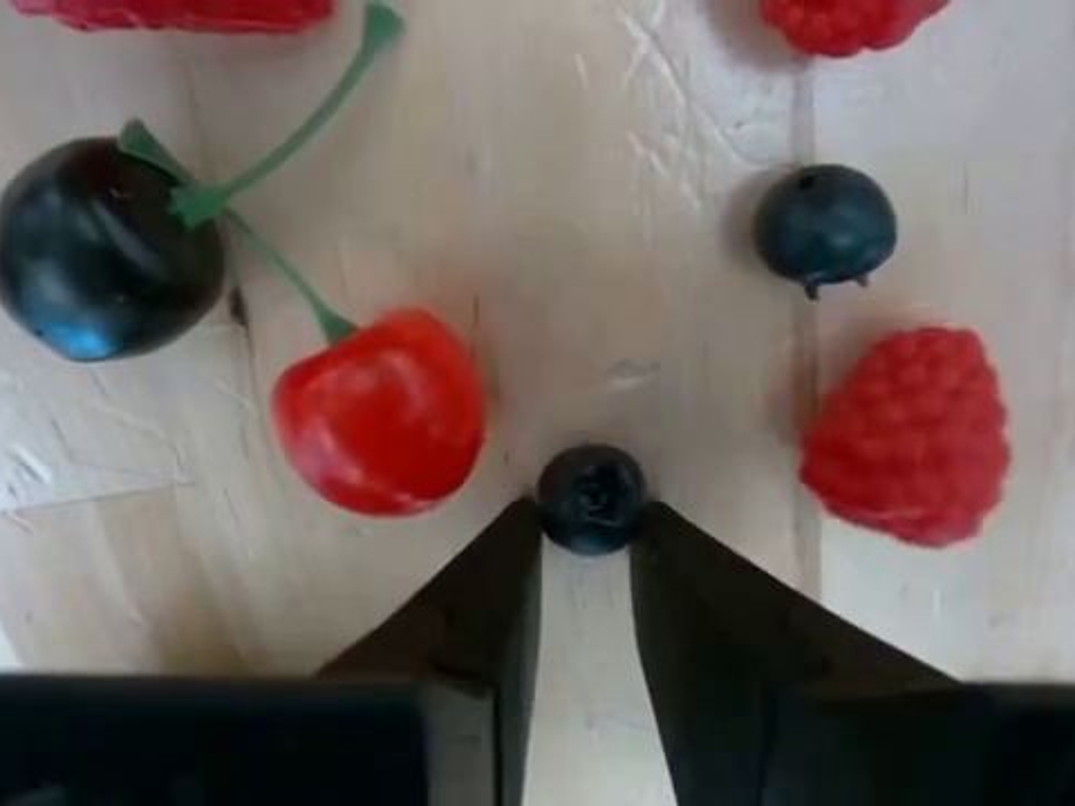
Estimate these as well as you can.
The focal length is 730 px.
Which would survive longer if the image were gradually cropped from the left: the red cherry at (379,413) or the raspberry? the raspberry
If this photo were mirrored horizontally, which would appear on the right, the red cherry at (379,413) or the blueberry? the red cherry
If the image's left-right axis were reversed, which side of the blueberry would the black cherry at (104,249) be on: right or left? right
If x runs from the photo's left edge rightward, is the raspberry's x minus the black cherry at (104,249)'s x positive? yes
